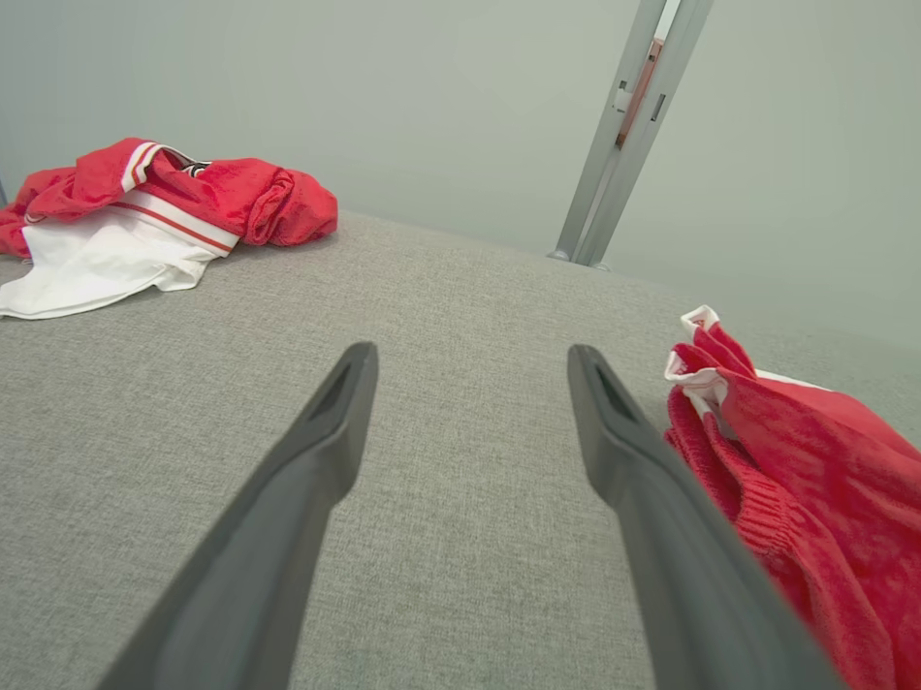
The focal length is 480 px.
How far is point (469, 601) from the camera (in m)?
0.187
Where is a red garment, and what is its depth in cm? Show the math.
Pixel: (253, 200)
Opposite edges: (15, 198), (332, 195)
Span in the image = √((332 − 15)² + (198 − 195)²) = 317 px
Actual span ≈ 21.9 cm
Distance from the camera = focal length × actual span / span in the image = 480 × 21.9 / 317 = 33.2 cm
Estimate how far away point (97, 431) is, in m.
0.212
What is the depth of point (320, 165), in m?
0.734
